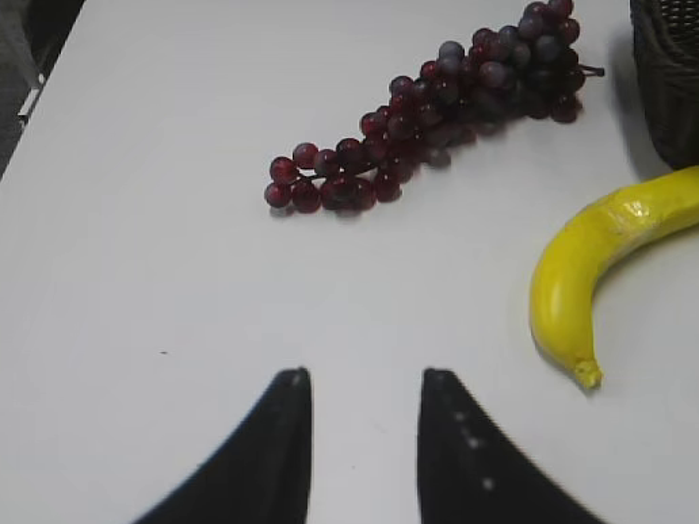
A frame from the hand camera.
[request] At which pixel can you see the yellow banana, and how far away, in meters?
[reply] 607,260, 0.357 meters
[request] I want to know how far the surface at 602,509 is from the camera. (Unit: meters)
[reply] approx. 0.309 meters
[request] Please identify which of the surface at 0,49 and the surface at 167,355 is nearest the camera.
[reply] the surface at 167,355
